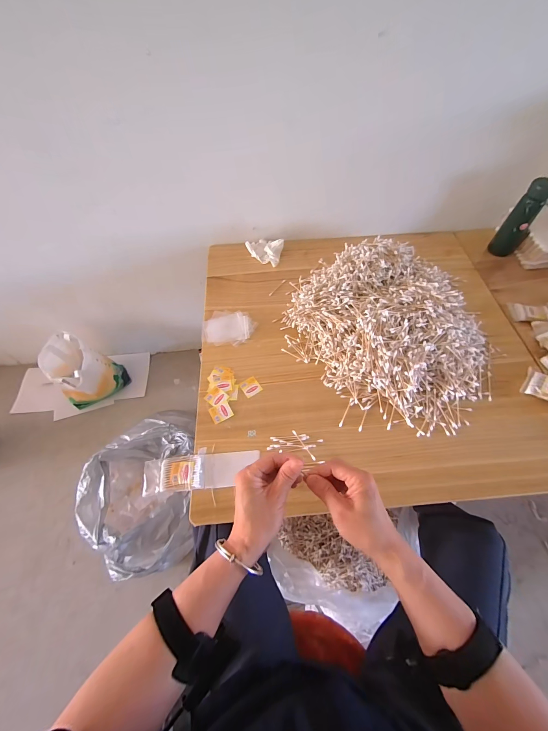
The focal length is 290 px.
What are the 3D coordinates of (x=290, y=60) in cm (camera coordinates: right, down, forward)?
(5.6, -100.4, 97.6)

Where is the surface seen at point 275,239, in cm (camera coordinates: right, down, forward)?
(0.7, -42.6, 99.7)

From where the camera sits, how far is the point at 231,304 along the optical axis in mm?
838

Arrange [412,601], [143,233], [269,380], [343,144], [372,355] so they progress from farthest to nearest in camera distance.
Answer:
[143,233]
[343,144]
[269,380]
[372,355]
[412,601]

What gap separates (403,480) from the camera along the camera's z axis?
565mm

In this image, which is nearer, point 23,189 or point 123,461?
point 123,461

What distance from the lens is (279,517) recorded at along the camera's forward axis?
1.081ft

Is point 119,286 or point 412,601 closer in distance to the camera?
point 412,601

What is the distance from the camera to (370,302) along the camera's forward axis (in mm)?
690

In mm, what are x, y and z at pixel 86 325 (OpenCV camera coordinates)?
(-1312, -273, 2082)

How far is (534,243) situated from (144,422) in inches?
58.37

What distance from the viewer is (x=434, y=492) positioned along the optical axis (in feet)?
1.81

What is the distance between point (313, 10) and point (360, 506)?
1.30 metres

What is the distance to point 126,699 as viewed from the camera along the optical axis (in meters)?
0.25

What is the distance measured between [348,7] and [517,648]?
1.85 m

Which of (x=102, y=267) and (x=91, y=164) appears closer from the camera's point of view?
(x=91, y=164)

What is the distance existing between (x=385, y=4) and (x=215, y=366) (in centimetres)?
105.6

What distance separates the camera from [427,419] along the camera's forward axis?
61.3 cm

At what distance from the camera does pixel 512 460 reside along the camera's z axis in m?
0.57

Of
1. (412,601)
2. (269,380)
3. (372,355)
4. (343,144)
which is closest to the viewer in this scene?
(412,601)

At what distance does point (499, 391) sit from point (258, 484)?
0.63 m

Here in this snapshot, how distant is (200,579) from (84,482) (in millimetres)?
1106

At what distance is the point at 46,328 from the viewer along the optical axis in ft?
6.61
